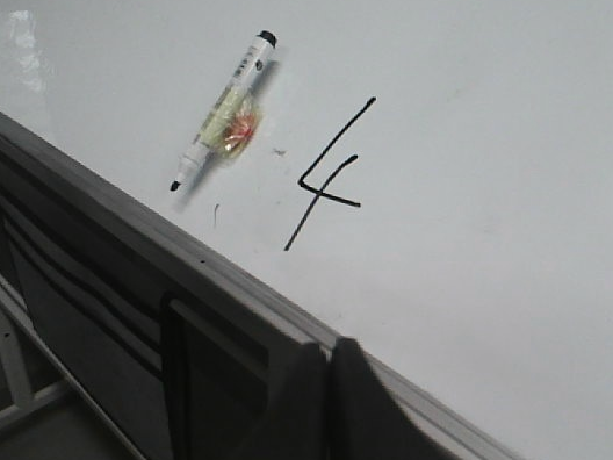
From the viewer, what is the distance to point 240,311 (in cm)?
34.9

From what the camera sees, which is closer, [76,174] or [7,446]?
[76,174]

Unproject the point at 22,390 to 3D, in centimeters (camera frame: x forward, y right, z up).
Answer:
(125.8, -60.7, -34.5)

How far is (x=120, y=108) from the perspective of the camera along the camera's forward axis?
488mm

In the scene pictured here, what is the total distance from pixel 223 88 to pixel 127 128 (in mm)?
96

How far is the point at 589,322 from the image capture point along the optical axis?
26.1 cm

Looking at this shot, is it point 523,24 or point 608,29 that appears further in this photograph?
point 523,24

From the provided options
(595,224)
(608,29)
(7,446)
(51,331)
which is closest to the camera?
(595,224)

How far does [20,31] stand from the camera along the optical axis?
0.624 metres

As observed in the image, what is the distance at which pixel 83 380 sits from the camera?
2.734 feet

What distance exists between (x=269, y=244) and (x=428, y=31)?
168 millimetres

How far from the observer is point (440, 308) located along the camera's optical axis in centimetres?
29.4

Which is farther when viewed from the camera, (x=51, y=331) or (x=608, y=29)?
(x=51, y=331)

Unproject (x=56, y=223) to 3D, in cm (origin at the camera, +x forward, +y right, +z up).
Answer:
(65.4, -27.9, 0.7)

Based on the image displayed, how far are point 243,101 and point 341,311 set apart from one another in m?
0.170

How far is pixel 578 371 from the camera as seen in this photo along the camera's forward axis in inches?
10.14

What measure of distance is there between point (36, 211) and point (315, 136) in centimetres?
45.8

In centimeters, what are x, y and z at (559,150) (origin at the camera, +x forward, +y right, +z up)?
(29.3, 13.2, 4.1)

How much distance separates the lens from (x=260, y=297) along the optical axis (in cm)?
34.3

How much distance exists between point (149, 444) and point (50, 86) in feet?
1.438

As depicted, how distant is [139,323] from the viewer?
1.925 ft

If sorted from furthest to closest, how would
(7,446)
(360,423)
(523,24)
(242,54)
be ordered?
(7,446)
(242,54)
(523,24)
(360,423)

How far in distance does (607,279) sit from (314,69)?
0.765 feet
